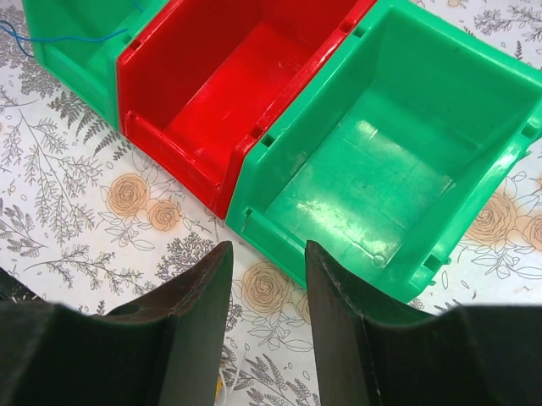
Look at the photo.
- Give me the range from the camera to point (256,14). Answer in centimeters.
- Depth: 28.8 cm.
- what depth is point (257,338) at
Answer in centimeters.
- Maybe 24.9 cm.
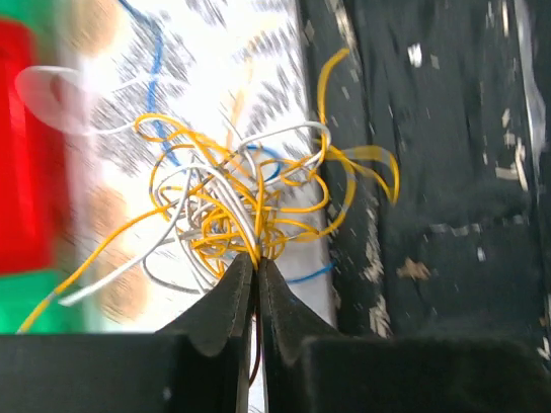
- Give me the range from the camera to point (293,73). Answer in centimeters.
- Depth: 18.5 cm.
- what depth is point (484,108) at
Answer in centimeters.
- Maybe 16.9 cm.
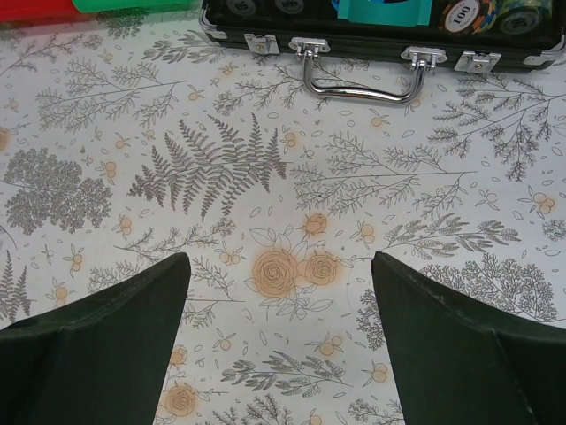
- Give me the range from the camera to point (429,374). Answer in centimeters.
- Depth: 9.2 cm.
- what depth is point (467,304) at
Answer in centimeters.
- Maybe 9.0 cm.
